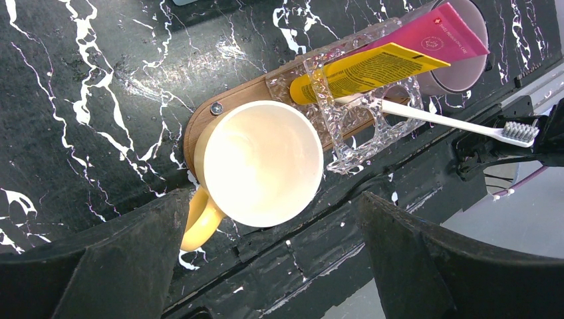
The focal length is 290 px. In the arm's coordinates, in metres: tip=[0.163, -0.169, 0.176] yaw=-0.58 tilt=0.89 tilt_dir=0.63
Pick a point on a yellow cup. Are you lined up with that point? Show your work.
Yellow cup: pixel (259, 149)
Going straight down, the gripper lands at: (243, 183)
Offset right in the image ≈ 0.015 m
Offset up in the image ≈ 0.022 m
Image right, in the arm's axes = (cos(yaw), sin(yaw)) = (cos(-0.58), sin(-0.58)) = (0.836, -0.548)
Image up, in the arm's axes = (-sin(yaw), cos(yaw)) = (0.548, 0.836)
Move = offset right * image right + offset up * image up = 0.015 * (0.836, -0.548) + 0.022 * (0.548, 0.836) = (0.025, 0.010) m
Goal = tip + move = (0.163, -0.169) + (0.025, 0.010) = (0.188, -0.159) m
Distance to move = sqrt(0.025^2 + 0.010^2) = 0.027 m
Lined up (within 0.02 m)? 0.027 >= 0.02, so no
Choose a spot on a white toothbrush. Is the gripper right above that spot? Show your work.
White toothbrush: pixel (517, 134)
Going straight down, the gripper lands at: (243, 183)
Offset right in the image ≈ 0.189 m
Offset up in the image ≈ 0.034 m
Image right, in the arm's axes = (cos(yaw), sin(yaw)) = (cos(-0.58), sin(-0.58)) = (0.836, -0.548)
Image up, in the arm's axes = (-sin(yaw), cos(yaw)) = (0.548, 0.836)
Move = offset right * image right + offset up * image up = 0.189 * (0.836, -0.548) + 0.034 * (0.548, 0.836) = (0.177, -0.075) m
Goal = tip + move = (0.163, -0.169) + (0.177, -0.075) = (0.340, -0.244) m
Distance to move = sqrt(0.177^2 + (-0.075)^2) = 0.192 m
Lined up (within 0.02 m)? 0.192 >= 0.02, so no
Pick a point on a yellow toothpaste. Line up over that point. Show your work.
Yellow toothpaste: pixel (374, 68)
Going straight down, the gripper lands at: (243, 183)
Offset right in the image ≈ 0.074 m
Offset up in the image ≈ 0.075 m
Image right, in the arm's axes = (cos(yaw), sin(yaw)) = (cos(-0.58), sin(-0.58)) = (0.836, -0.548)
Image up, in the arm's axes = (-sin(yaw), cos(yaw)) = (0.548, 0.836)
Move = offset right * image right + offset up * image up = 0.074 * (0.836, -0.548) + 0.075 * (0.548, 0.836) = (0.103, 0.022) m
Goal = tip + move = (0.163, -0.169) + (0.103, 0.022) = (0.266, -0.147) m
Distance to move = sqrt(0.103^2 + 0.022^2) = 0.105 m
Lined up before moving (within 0.02 m)? 0.105 >= 0.02, so no
